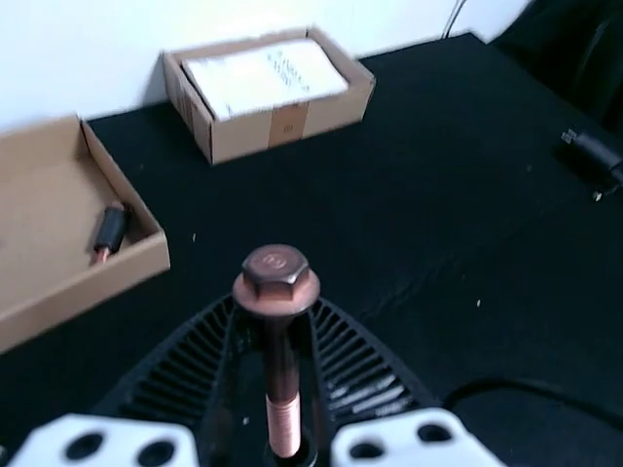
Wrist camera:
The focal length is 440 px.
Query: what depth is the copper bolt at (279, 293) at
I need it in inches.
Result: 4.4 in from the camera.
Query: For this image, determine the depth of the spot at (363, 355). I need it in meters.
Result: Depth: 0.096 m.
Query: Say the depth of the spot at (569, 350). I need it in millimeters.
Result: It's about 352 mm away.
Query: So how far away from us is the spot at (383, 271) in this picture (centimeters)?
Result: The depth is 35.7 cm.
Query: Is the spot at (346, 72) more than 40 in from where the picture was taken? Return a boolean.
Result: False
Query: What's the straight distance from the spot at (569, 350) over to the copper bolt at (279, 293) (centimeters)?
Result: Around 33.3 cm.
